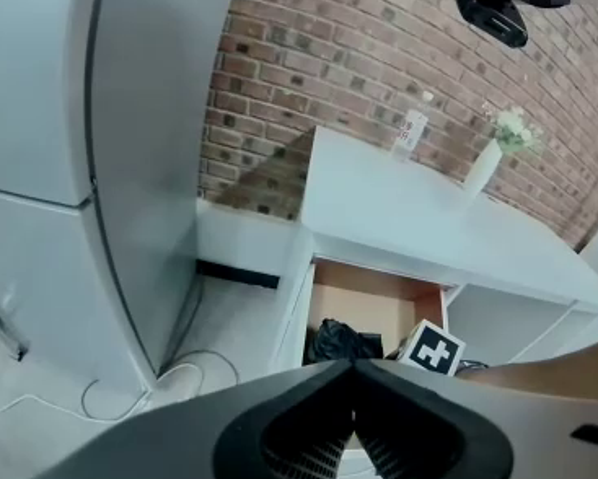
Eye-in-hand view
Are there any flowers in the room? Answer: Yes, in a white vase
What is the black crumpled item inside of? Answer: An open drawer
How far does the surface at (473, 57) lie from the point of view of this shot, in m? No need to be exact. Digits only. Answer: 0.56
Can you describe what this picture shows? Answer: A gripper's view of a room with a brick wall, a white cabinet with an open drawer holding a black crumpled item and a patterned box, a vase of flowers on top, and a tall pale appliance or cabinet on the left.
